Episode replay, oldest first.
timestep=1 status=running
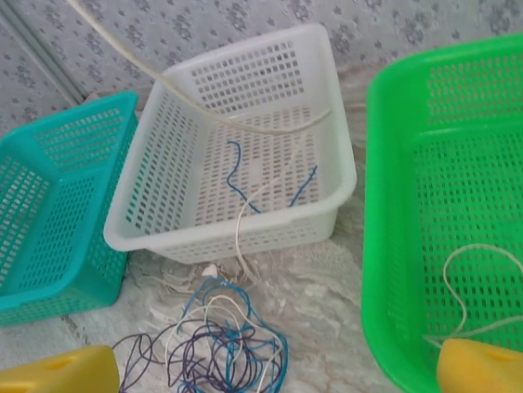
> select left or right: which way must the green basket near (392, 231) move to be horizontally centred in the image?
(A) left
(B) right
A
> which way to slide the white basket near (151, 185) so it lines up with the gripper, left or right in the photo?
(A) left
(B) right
B
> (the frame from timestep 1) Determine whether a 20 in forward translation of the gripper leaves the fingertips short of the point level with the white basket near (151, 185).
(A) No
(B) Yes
A
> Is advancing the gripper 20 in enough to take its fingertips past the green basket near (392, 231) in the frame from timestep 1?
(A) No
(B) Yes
B
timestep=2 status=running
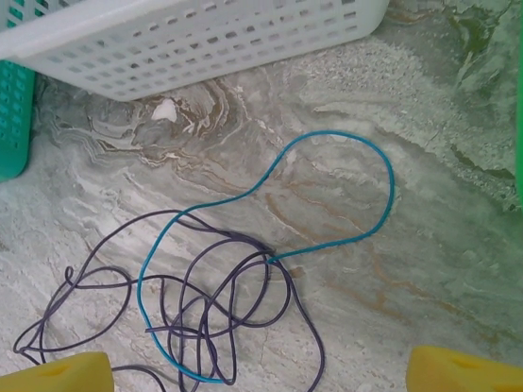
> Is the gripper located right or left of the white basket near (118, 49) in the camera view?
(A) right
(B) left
A
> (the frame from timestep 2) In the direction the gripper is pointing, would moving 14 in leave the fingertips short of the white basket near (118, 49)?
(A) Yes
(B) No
B
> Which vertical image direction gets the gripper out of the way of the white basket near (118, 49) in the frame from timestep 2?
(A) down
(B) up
A
